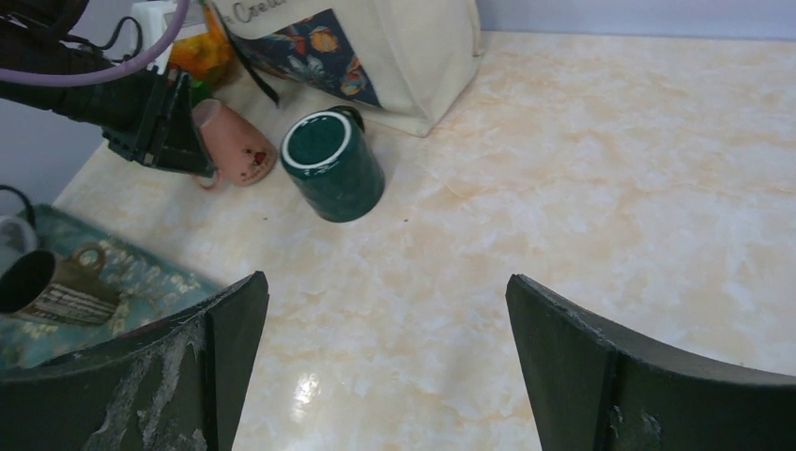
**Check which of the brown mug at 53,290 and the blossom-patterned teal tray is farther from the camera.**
The blossom-patterned teal tray.

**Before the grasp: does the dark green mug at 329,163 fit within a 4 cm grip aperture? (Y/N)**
N.

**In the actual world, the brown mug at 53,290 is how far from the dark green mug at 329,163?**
28.2 cm.

